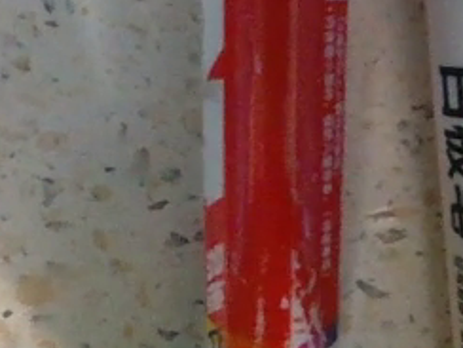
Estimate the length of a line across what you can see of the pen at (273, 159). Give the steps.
Real size: about 1.4 cm
Endpoints: (205, 159), (342, 159)
Size in the image = 342 - 205 = 137 px
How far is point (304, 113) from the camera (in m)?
0.070
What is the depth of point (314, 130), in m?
0.071
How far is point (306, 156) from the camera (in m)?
0.071
